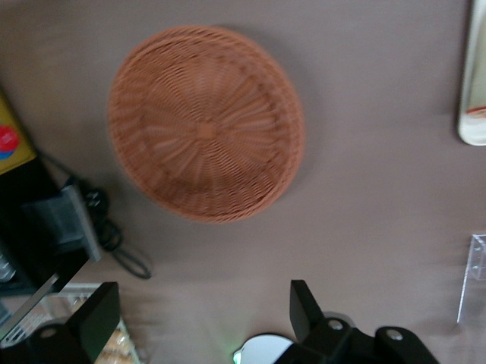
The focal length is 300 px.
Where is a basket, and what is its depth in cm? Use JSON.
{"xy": [206, 119], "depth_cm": 46.6}
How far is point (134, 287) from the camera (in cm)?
68.5
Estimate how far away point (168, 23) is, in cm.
42.0
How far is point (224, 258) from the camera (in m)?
0.606
